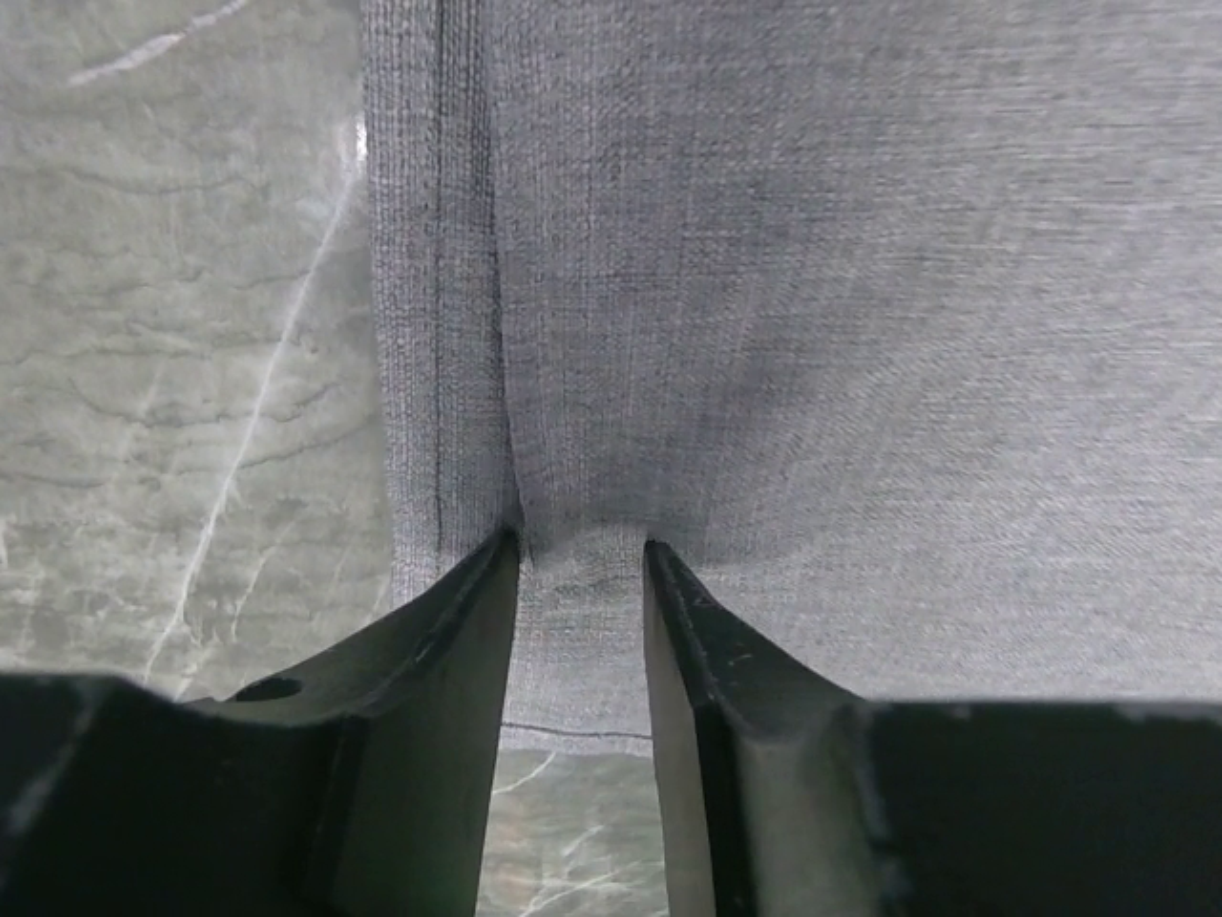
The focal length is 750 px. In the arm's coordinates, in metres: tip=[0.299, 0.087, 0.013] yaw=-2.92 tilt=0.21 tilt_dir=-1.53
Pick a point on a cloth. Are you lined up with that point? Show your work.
Cloth: at (829, 297)
Spot straight below the gripper: (578, 537)
Offset right in the image ≈ 0.041 m
Offset up in the image ≈ 0.054 m
Image right, in the arm's axes = (cos(yaw), sin(yaw)) = (cos(-2.92), sin(-2.92)) = (-0.976, -0.220)
Image up, in the arm's axes = (-sin(yaw), cos(yaw)) = (0.220, -0.976)
Move = offset right · image right + offset up · image up = 0.041 · (-0.976, -0.220) + 0.054 · (0.220, -0.976) = (-0.028, -0.062) m
New position = tip + move = (0.299, 0.087) + (-0.028, -0.062) = (0.271, 0.025) m
Length of the move = √((-0.028)² + (-0.062)²) = 0.068 m
Lined up (within 0.02 m)? 0.068 ≥ 0.02, so no
